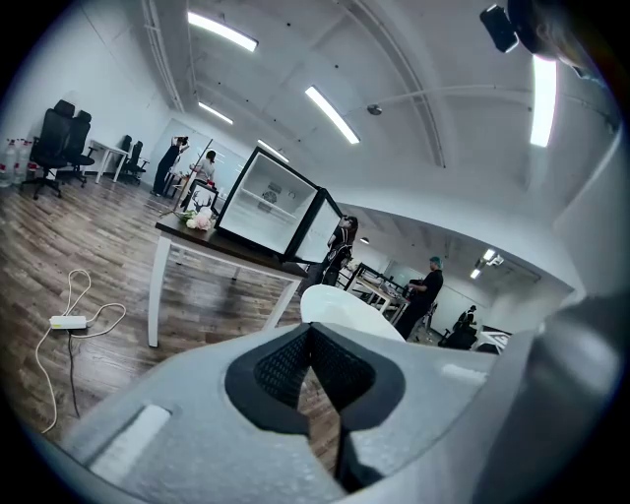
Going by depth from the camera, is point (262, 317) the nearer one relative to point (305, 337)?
nope
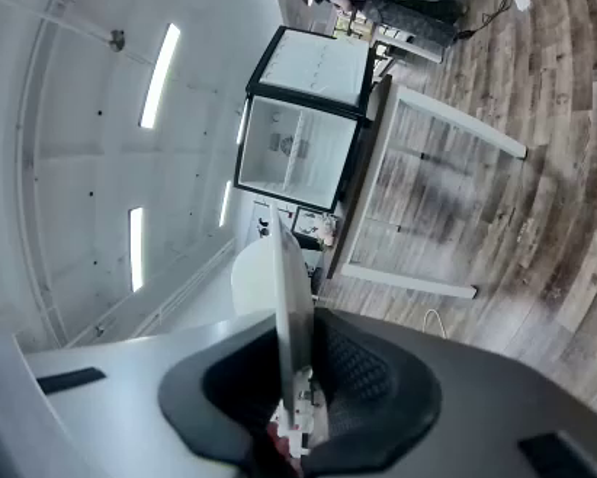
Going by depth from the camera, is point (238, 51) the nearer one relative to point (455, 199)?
nope
